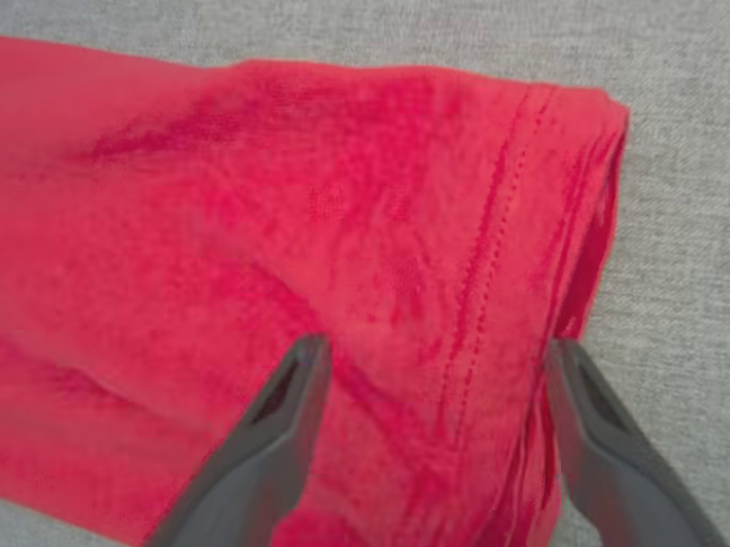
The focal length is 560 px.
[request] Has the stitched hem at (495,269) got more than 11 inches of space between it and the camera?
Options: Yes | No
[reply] No
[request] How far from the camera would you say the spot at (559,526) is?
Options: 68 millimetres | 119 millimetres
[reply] 119 millimetres
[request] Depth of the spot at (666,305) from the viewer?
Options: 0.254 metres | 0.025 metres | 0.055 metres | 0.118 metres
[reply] 0.118 metres
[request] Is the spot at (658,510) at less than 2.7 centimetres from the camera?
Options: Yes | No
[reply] No
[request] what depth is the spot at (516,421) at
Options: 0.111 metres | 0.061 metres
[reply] 0.111 metres
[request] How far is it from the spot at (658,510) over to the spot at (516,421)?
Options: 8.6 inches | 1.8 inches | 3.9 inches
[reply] 1.8 inches
